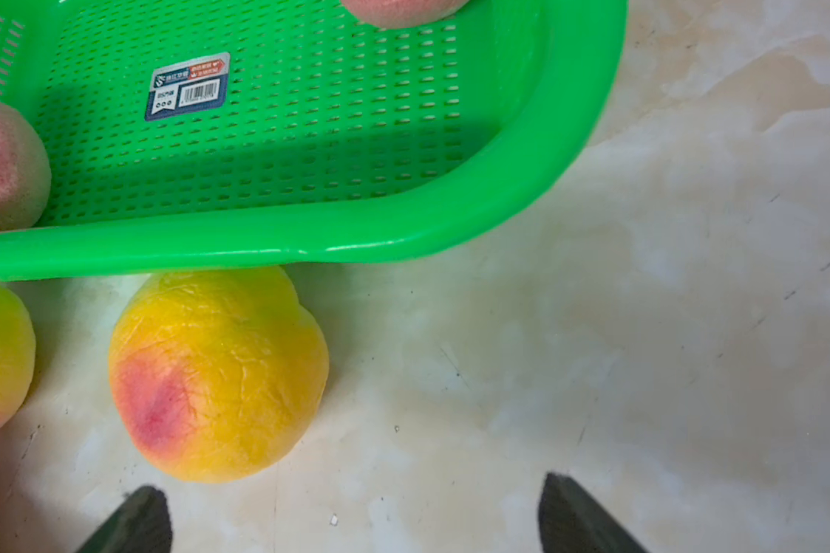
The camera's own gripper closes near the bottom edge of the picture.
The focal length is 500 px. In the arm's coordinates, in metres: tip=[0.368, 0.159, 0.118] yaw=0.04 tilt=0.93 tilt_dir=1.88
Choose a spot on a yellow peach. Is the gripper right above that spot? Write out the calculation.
Yellow peach: pixel (215, 371)
Where the gripper would land: (447, 495)
Gap right in the image ≈ -0.060 m
Gap up in the image ≈ 0.033 m
Image right, in the arm's axes = (cos(yaw), sin(yaw)) = (cos(0.04), sin(0.04)) = (0.999, 0.040)
Image up, in the arm's axes = (-sin(yaw), cos(yaw)) = (-0.040, 0.999)
Move = gap right × image right + gap up × image up = -0.060 × (0.999, 0.040) + 0.033 × (-0.040, 0.999) = (-0.061, 0.031) m
New position = tip + move = (0.368, 0.159) + (-0.061, 0.031) = (0.307, 0.190) m
Distance to move = √((-0.061)² + 0.031²) = 0.068 m
Lined up (within 0.02 m)? 0.068 ≥ 0.02, so no
